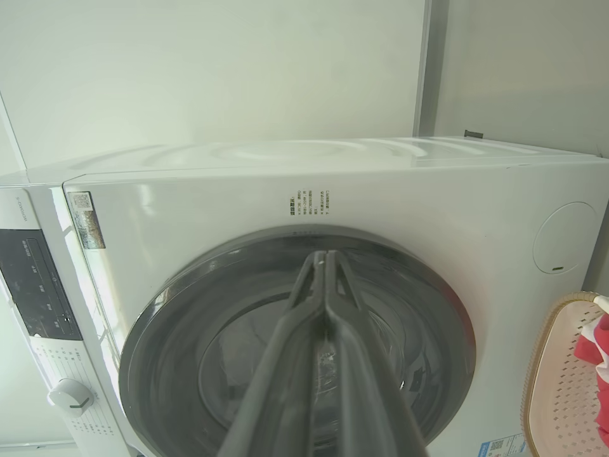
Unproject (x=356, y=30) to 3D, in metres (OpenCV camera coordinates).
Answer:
(0.145, -0.551, 0.896)

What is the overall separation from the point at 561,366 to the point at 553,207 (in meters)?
0.23

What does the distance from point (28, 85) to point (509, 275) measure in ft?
4.09

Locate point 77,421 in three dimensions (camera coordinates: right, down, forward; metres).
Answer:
(-0.371, 0.315, 0.513)

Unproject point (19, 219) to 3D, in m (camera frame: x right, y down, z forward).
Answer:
(-0.347, -0.010, 0.411)

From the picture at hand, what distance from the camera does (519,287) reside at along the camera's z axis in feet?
1.40

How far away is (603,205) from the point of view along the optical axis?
398 mm

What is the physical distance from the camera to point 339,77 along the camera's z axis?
0.94 metres

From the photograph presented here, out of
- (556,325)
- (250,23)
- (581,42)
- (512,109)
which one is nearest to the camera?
(556,325)

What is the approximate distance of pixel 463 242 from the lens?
1.314ft

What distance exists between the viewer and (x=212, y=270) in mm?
373

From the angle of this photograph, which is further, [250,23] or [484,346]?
[250,23]

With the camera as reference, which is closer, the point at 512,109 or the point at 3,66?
the point at 512,109

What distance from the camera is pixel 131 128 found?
97.6cm

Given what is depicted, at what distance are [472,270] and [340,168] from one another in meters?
0.23

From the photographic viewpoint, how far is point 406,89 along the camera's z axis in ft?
3.16

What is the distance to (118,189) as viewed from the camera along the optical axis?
37.3 centimetres

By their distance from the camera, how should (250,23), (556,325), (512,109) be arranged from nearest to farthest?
1. (556,325)
2. (512,109)
3. (250,23)

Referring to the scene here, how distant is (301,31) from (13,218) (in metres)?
0.79

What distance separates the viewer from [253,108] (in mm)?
964

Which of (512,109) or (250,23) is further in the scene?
(250,23)

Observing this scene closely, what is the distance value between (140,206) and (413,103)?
0.88m

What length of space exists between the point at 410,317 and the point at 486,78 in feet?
2.21
